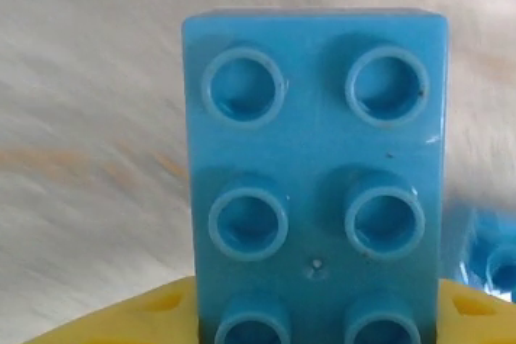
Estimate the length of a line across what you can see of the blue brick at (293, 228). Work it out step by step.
True size: about 2.9 cm
Opposite edges: (193, 228), (438, 228)
Size in the image = 438 - 193 = 245 px
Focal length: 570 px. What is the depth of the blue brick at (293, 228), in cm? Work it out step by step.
Distance = focal length * true size / size in the image = 570 * 2.9 / 245 = 6.7 cm
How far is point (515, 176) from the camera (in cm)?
18.2
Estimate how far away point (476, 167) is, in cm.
18.1
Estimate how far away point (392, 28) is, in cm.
6.3
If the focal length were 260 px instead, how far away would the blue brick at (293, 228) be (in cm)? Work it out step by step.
Distance = focal length * true size / size in the image = 260 * 2.9 / 245 = 3.1 cm
